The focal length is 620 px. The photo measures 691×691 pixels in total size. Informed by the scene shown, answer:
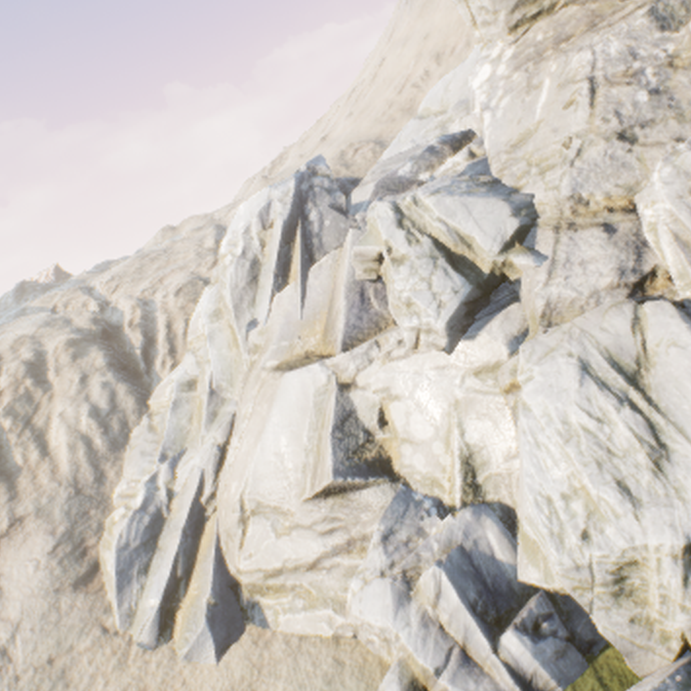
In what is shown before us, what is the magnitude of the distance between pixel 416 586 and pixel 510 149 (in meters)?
12.5

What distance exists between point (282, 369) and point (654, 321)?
11.4m

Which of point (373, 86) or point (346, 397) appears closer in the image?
point (346, 397)

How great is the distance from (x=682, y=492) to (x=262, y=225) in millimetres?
17928

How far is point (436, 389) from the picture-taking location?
16.7 meters

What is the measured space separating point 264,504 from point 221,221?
127ft

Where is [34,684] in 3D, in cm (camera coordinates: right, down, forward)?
(-839, 899, 1849)

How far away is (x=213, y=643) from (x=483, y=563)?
303 inches

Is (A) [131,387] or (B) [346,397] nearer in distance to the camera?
(B) [346,397]

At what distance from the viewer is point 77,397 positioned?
29.8 m

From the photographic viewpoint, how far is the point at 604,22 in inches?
702

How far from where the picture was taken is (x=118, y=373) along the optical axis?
30.9m

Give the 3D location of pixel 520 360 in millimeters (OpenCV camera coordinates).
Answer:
(4261, 261, 15141)

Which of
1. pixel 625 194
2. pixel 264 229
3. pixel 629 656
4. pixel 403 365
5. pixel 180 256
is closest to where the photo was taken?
pixel 629 656

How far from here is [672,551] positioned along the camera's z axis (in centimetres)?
1064

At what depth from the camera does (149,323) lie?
34545mm

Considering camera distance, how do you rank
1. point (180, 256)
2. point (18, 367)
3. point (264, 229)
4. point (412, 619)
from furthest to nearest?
1. point (180, 256)
2. point (18, 367)
3. point (264, 229)
4. point (412, 619)

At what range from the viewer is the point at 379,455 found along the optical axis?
17.0 metres

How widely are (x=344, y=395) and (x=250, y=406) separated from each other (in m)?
4.06

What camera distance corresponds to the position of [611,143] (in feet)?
51.7

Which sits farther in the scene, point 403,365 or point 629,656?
point 403,365

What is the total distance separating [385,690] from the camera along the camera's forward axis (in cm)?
1372

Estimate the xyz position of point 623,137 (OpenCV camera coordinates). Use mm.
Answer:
(7341, -5529, 15644)
